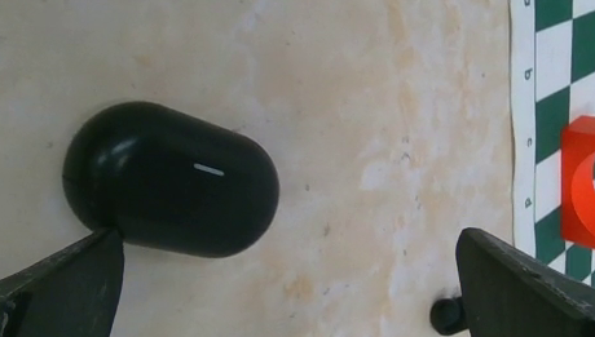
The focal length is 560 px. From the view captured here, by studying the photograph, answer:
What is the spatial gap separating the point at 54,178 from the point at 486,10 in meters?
0.200

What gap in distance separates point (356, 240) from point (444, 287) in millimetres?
75

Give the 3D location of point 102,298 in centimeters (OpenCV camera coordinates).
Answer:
(-4.6, 3.1, 13.2)

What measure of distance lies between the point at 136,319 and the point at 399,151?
0.125 meters

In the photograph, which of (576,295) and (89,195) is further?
(89,195)

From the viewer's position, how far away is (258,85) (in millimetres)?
189

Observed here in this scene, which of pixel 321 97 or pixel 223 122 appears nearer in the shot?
pixel 223 122

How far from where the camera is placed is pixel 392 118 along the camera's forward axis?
0.233 m

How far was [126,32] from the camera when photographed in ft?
0.518

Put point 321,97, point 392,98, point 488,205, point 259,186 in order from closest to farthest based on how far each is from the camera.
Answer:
1. point 259,186
2. point 321,97
3. point 392,98
4. point 488,205

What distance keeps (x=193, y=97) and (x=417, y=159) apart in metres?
0.114

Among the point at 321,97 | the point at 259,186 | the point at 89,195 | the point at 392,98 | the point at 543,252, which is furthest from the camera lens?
the point at 543,252

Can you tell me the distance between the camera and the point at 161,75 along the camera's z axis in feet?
0.548

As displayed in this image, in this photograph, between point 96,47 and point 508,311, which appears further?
point 96,47

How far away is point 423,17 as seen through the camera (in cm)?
23.1

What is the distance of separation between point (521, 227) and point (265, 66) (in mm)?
201

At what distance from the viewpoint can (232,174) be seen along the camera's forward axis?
163 mm

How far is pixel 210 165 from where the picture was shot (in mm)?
159

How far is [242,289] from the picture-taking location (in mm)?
204

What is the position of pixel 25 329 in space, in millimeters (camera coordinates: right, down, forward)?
(-46, 27, 95)

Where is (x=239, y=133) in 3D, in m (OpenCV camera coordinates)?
(-0.018, -0.011, 0.177)

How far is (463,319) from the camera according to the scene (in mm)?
285

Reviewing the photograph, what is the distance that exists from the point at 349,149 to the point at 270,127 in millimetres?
40
